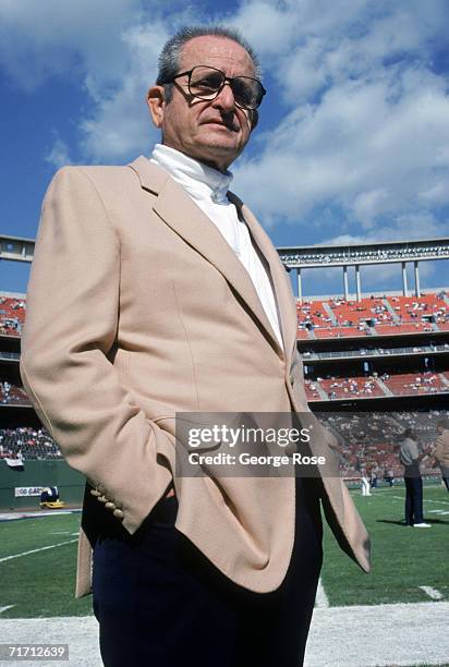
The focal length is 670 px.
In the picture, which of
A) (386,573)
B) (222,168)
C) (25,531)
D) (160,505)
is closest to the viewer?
(160,505)

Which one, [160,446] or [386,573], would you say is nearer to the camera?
[160,446]

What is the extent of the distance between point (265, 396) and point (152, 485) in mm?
393

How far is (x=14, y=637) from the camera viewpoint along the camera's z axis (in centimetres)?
410

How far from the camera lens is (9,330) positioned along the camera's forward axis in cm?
3872

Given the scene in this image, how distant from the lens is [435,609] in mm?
4410

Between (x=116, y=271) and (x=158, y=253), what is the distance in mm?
118

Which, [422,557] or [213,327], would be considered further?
[422,557]

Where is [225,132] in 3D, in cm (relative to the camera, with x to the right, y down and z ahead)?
(0, -56, 188)

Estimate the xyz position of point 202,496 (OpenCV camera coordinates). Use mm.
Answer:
(-45, 331, 1371)

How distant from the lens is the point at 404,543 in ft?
29.0

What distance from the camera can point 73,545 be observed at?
10.7 meters

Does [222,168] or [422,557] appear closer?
[222,168]

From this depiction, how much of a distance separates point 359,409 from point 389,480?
33.0 ft

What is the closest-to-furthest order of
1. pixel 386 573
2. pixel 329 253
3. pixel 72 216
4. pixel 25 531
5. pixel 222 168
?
pixel 72 216
pixel 222 168
pixel 386 573
pixel 25 531
pixel 329 253

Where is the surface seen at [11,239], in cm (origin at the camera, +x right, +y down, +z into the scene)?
(-1368, -605, 4328)

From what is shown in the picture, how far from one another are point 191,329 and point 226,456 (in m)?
0.31

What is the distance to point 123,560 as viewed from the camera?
141cm

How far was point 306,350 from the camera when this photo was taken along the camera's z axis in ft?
144

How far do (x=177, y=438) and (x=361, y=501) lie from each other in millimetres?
19585

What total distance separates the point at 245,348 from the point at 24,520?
18529mm

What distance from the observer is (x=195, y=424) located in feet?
4.87

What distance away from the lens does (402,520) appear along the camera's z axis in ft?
42.0
